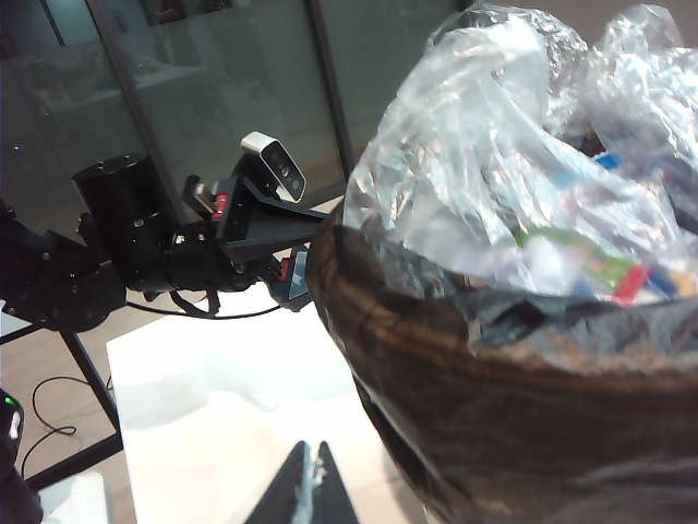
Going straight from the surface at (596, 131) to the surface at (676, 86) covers 0.04 m.
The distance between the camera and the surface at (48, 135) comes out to 2.42 m.
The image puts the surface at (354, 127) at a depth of 3.16 m.
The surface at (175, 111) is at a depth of 2.65 m.
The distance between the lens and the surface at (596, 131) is 0.22 m.
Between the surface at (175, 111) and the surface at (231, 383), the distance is 2.40 m.
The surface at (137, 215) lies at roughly 0.39 m from the camera.
